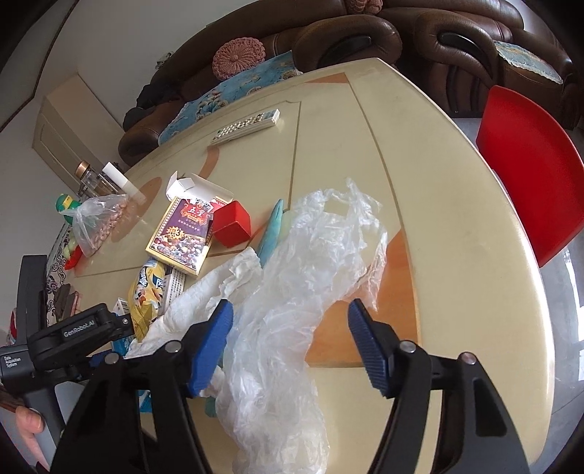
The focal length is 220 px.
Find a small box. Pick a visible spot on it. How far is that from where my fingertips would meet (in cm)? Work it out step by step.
Where the fingertips would meet: at (290, 307), depth ≈ 12.9 cm
Small box: at (232, 224), depth ≈ 20.0 cm
Forward = object depth - fingertip depth = 20.0 - 12.9 = 7.1 cm
Right of the fingertips ≈ -5.3 cm
Down from the fingertips ≈ -5.6 cm
Distance = √(forward² + right² + down²) = √(7.1² + (-5.3)² + (-5.6)²) = 10.5 cm
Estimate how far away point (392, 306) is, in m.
0.135
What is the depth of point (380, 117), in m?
0.249
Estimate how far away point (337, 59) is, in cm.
69.8
